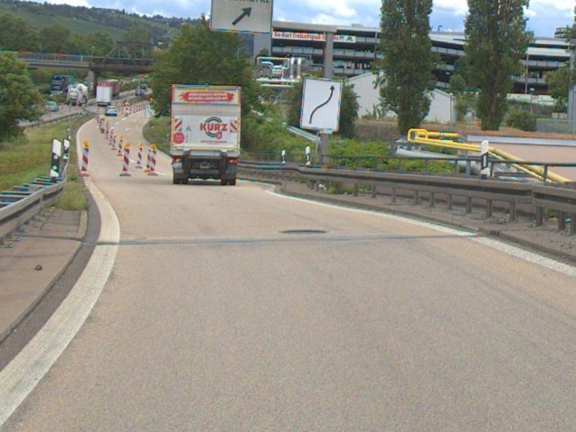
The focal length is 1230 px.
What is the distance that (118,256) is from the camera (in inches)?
623

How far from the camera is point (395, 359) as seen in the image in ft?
27.8

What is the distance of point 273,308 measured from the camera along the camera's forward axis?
10979 millimetres

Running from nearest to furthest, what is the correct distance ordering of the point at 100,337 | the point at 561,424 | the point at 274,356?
1. the point at 561,424
2. the point at 274,356
3. the point at 100,337

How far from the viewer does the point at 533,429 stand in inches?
252

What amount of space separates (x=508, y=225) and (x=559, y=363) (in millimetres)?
11073

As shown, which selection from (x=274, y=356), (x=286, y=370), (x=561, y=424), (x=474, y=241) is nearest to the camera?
(x=561, y=424)

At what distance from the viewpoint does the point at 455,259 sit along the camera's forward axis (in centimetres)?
1492

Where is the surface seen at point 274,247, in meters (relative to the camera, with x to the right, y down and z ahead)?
(-0.18, 0.40, 16.79)

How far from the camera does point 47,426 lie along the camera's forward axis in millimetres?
6725

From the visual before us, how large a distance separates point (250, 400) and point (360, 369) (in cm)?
115

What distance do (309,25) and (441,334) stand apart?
46.7 metres

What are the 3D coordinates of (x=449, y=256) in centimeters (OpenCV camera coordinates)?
(200, 49, 1513)

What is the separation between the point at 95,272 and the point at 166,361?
553 cm

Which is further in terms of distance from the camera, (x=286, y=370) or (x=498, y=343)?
(x=498, y=343)

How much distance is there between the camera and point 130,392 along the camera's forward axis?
7.64m

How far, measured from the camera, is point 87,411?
7.07 m

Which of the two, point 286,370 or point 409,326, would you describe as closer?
point 286,370

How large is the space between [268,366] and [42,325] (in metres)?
2.69

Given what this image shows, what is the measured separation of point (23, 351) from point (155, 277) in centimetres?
447

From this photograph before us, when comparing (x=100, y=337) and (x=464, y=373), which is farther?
(x=100, y=337)

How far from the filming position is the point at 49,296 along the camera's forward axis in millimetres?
11816

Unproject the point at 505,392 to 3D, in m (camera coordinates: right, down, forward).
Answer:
(1.30, 1.01, 7.32)
